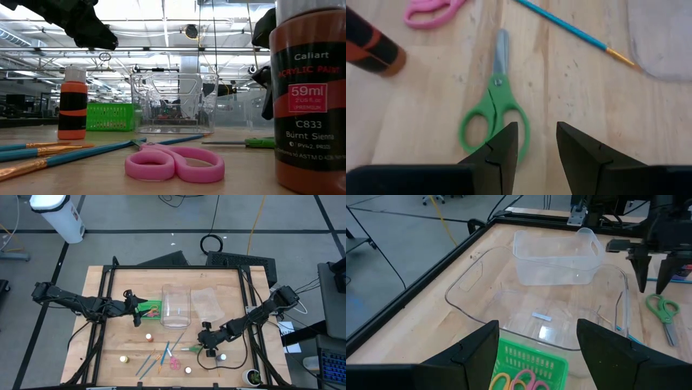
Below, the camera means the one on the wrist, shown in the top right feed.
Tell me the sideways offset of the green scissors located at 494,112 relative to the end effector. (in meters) Left by 0.032 m.
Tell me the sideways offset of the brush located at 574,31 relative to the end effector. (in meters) Right by 0.040 m.
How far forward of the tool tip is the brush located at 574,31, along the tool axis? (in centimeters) Around 7.9 cm.
